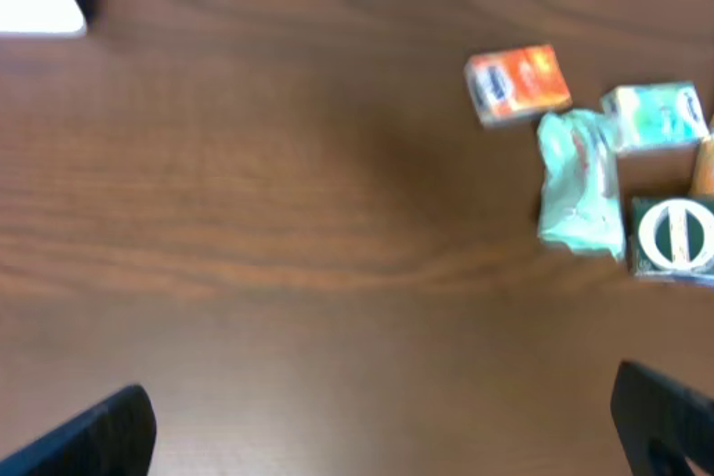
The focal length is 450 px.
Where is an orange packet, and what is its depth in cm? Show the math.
Pixel: (514, 78)
Edge pixels: (472, 94), (559, 72)
Size in the image = sqrt((559 - 472)^2 + (94 - 72)^2) = 90 px
Real size ≈ 7.8 cm
Distance from the camera = focal length * real size / size in the image = 450 * 7.8 / 90 = 39.0 cm
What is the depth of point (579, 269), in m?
0.376
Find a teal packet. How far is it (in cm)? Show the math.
Pixel: (581, 215)
Edge pixels: (581, 110), (581, 253)
Size in the image = 253 - 110 = 143 px
Real size ≈ 11.9 cm
Distance from the camera = focal length * real size / size in the image = 450 * 11.9 / 143 = 37.4 cm
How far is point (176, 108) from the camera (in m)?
0.353
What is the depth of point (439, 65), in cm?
38.9
